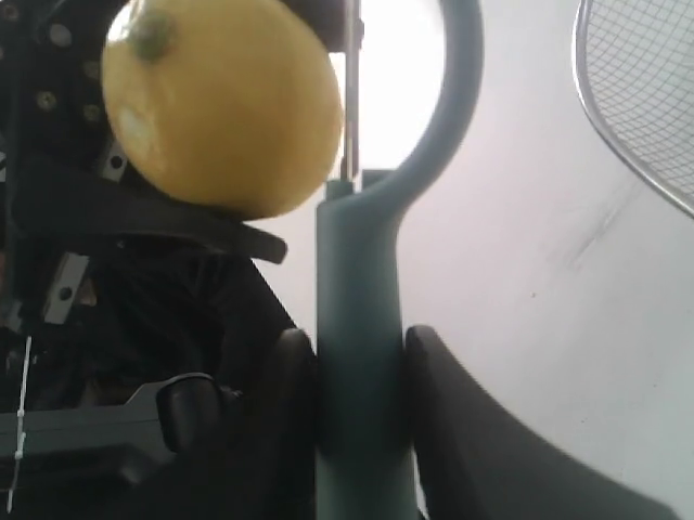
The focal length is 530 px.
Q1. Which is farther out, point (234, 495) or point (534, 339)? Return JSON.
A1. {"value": "point (534, 339)"}

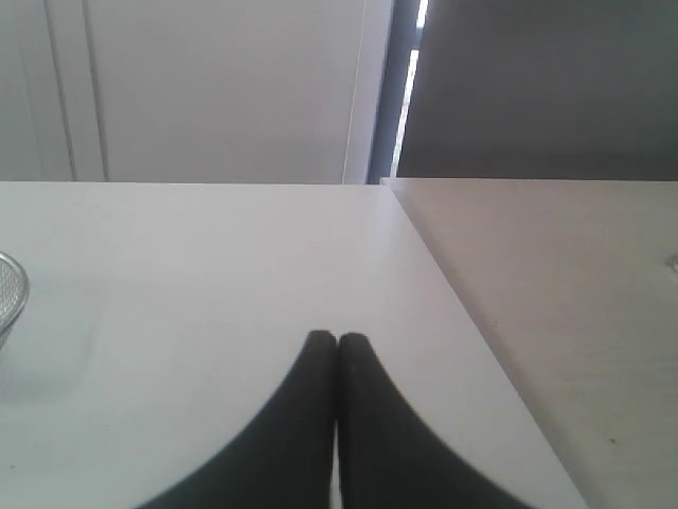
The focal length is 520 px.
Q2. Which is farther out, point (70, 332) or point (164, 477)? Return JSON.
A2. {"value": "point (70, 332)"}

